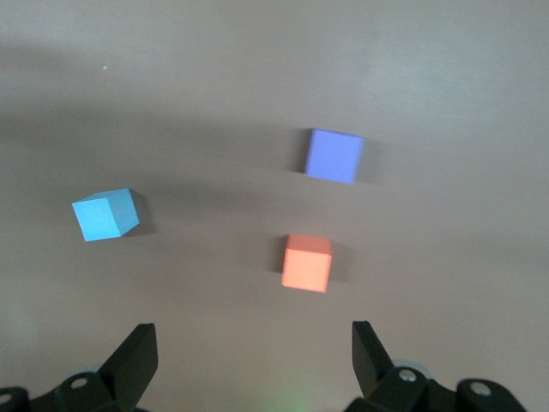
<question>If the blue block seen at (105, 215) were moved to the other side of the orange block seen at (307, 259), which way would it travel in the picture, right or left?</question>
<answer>right</answer>
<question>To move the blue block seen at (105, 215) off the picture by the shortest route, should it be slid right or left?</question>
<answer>left</answer>
